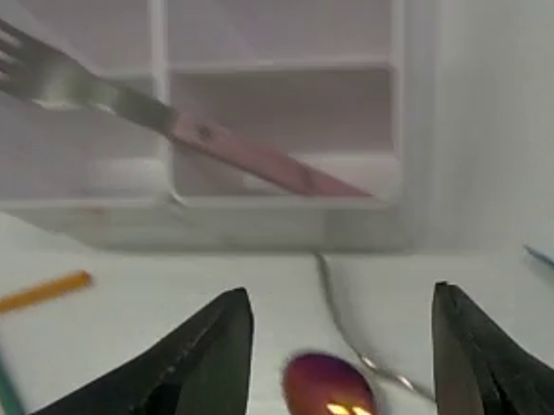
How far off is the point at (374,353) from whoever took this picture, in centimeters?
32.5 centimeters.
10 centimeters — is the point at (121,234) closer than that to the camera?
No.
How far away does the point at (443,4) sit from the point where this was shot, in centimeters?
37.1 centimeters.
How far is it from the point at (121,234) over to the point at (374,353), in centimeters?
12.9 centimeters.
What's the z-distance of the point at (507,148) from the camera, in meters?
0.333 meters.
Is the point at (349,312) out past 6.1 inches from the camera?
Yes.
